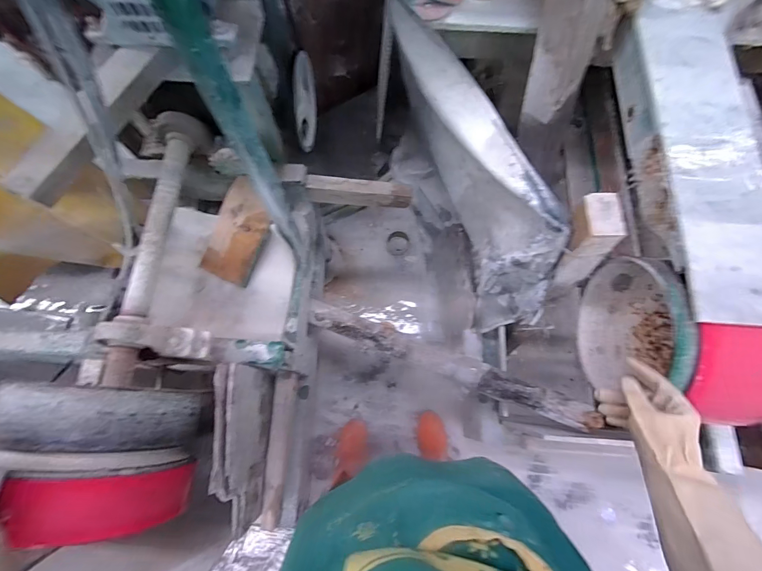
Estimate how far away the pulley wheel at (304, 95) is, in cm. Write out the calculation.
Opposite edges: (302, 50), (307, 152)
Real size ≈ 24.3 cm
Apparent size = √((307 − 302)² + (152 − 50)²) = 102 px
Focal length ≈ 360 px
Depth = focal length × real size / apparent size = 360 × 24.3 / 102 = 85.8 cm
